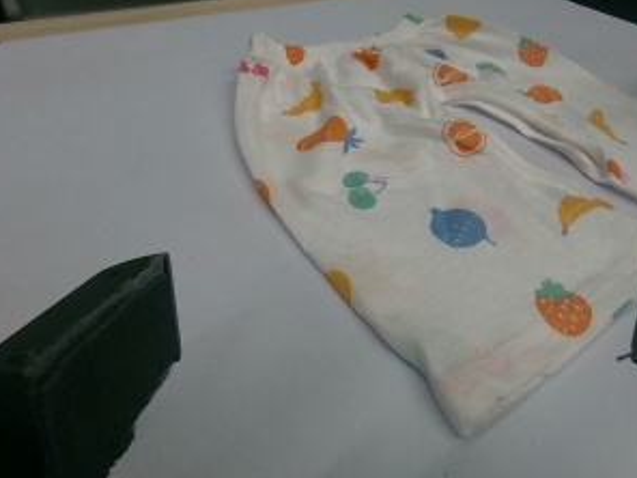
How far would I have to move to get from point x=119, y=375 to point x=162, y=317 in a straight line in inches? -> 0.5 inches
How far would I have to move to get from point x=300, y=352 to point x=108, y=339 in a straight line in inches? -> 4.2 inches
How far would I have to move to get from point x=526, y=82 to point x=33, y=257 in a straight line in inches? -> 13.7 inches
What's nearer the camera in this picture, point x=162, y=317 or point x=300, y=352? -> Point x=162, y=317
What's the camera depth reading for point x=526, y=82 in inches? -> 14.1 inches
